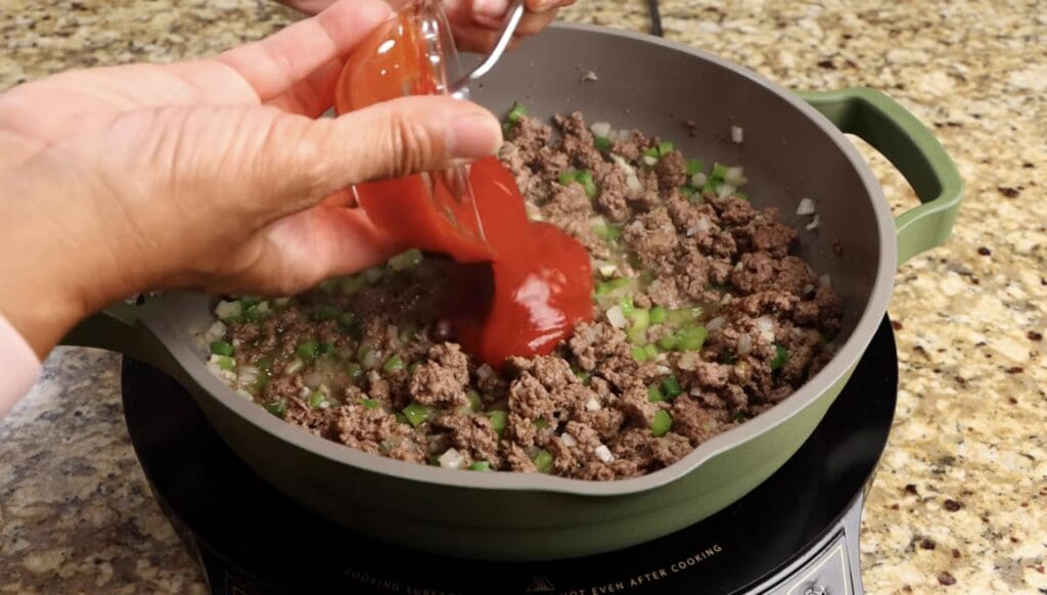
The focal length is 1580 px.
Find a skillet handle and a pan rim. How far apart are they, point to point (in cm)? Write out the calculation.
Skillet handle: pixel (903, 156), depth ≈ 68.3 cm
Pan rim: pixel (572, 484), depth ≈ 52.7 cm
Gap in the image plane ≈ 19.2 cm
Depth gap = 68.3 - 52.7 = 15.6 cm
Distance = √(gap in the image plane² + depth gap²) = √(19.2² + 15.6²) = 24.7 cm
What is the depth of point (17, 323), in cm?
54.5
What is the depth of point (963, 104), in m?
0.879
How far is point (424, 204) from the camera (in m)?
0.639
